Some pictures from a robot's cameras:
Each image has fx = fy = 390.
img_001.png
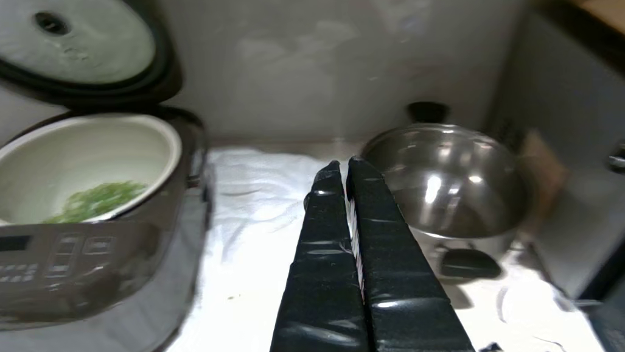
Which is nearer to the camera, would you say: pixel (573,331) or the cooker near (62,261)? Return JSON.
{"result": "cooker near (62,261)"}
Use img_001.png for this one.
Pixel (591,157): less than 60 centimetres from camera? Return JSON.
{"result": true}
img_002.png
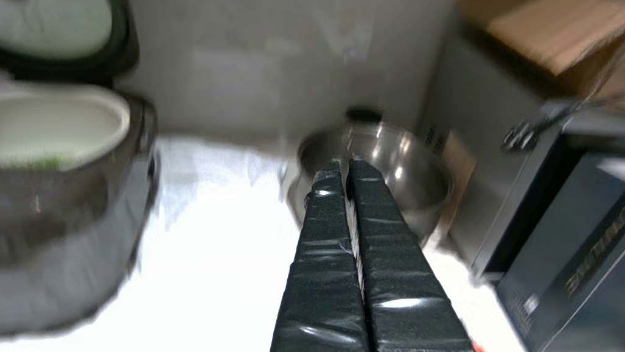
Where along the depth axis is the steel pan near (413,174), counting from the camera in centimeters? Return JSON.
{"result_cm": 68.9}
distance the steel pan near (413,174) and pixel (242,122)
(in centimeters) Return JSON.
{"result_cm": 35.3}
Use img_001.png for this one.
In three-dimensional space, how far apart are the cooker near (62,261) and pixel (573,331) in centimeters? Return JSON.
{"result_cm": 59.5}
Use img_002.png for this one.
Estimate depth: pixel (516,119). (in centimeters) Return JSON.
{"result_cm": 50.6}
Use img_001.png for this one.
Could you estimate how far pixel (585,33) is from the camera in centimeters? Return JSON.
{"result_cm": 49.8}
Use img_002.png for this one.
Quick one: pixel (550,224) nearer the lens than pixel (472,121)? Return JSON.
{"result": true}
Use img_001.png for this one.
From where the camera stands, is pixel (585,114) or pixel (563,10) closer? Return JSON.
{"result": "pixel (585,114)"}
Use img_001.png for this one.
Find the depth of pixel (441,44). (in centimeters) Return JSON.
{"result_cm": 65.0}
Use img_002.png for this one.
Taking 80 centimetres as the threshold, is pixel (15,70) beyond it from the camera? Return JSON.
{"result": false}
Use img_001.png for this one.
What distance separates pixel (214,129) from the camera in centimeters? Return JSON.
{"result_cm": 74.1}
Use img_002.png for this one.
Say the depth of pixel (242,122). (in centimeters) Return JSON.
{"result_cm": 79.1}
